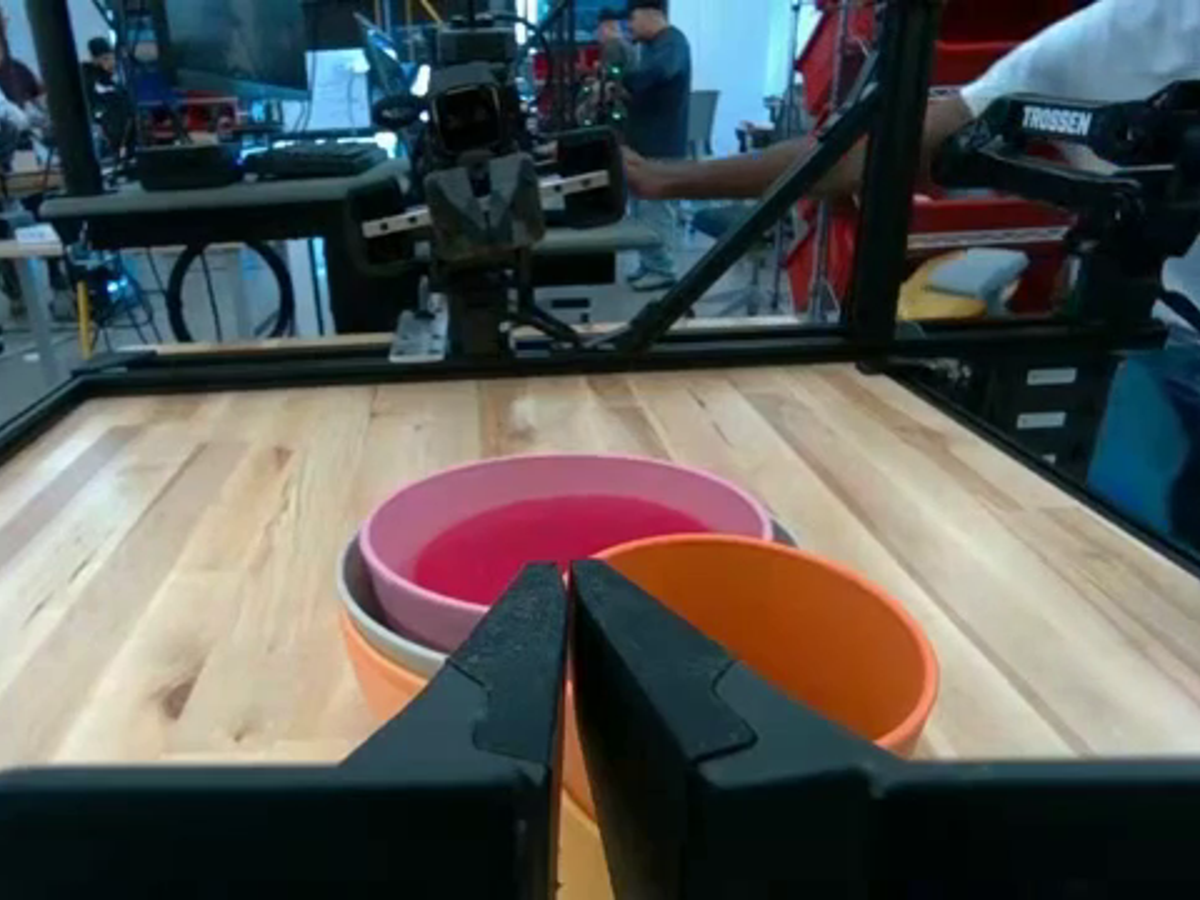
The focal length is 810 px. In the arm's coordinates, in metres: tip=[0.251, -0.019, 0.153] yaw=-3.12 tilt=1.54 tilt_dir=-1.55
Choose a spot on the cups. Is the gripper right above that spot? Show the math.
Cups: at (786, 633)
Spot straight below the gripper: below the image
Offset right in the image ≈ 0.057 m
Offset up in the image ≈ 0.069 m
Image right, in the arm's axes = (cos(yaw), sin(yaw)) = (cos(-3.12), sin(-3.12)) = (-1.000, -0.022)
Image up, in the arm's axes = (-sin(yaw), cos(yaw)) = (0.022, -1.000)
Move = offset right × image right + offset up × image up = 0.057 × (-1.000, -0.022) + 0.069 × (0.022, -1.000) = (-0.055, -0.070) m
Target = tip + move = (0.251, -0.019) + (-0.055, -0.070) = (0.196, -0.089) m
Distance to move = √((-0.055)² + (-0.070)²) = 0.089 m
Lined up (within 0.02 m)? 0.089 ≥ 0.02, so no
